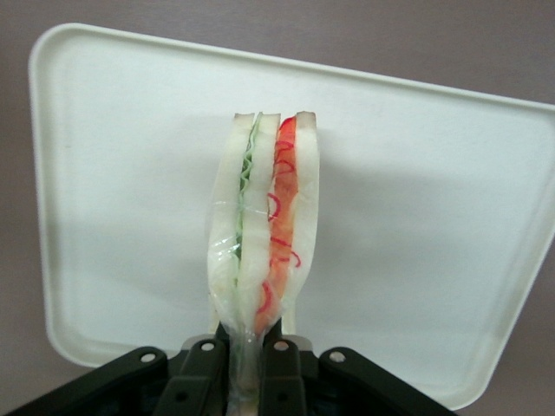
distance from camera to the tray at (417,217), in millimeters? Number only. 254
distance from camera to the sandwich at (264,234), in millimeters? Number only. 139
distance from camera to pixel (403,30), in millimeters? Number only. 216
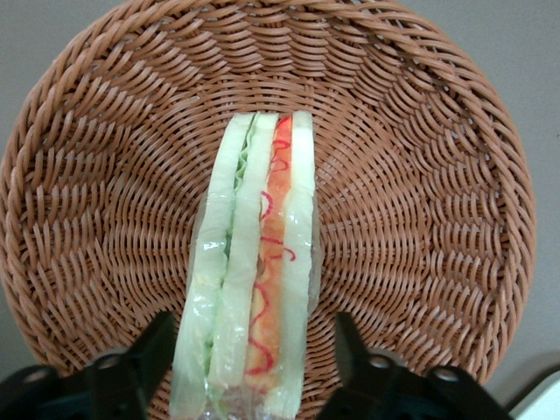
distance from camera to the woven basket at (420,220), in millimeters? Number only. 221
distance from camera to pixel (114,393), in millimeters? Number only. 91
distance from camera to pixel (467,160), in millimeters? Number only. 183
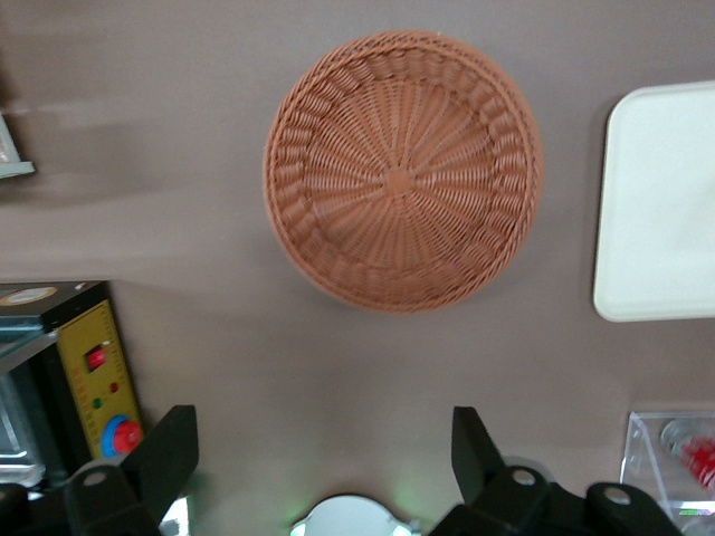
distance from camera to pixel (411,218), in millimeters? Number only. 512
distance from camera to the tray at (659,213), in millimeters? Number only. 496
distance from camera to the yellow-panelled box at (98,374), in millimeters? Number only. 555
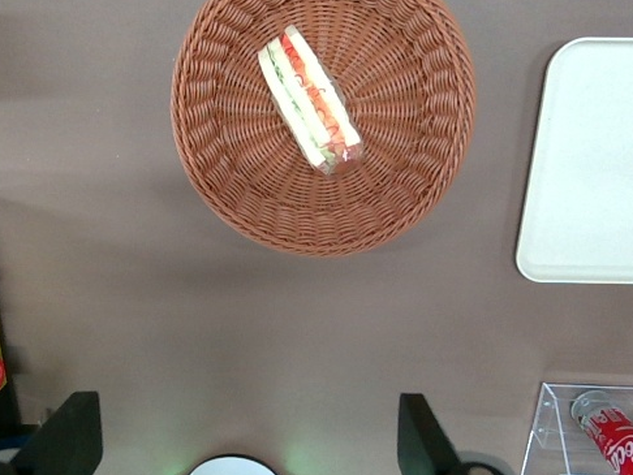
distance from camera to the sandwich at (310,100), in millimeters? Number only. 444
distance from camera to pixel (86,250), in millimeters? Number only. 596
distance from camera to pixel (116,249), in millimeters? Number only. 596
